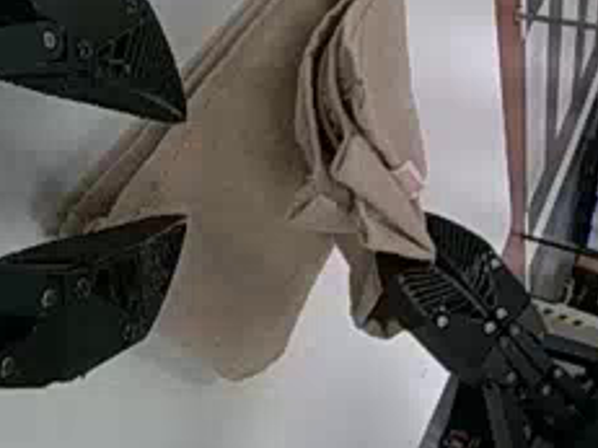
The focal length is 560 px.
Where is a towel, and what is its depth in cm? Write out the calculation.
Position in the image: (288, 169)
Endpoints: (167, 336), (408, 66)
Span in pixels = √((408 - 167)² + (336 - 66)²) = 362 px
Real span ≈ 17.8 cm
Distance = focal length · real span / span in pixels = 560 · 17.8 / 362 = 27.5 cm
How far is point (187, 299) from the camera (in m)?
0.277
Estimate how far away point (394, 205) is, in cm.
24.9
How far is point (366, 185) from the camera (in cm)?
23.5
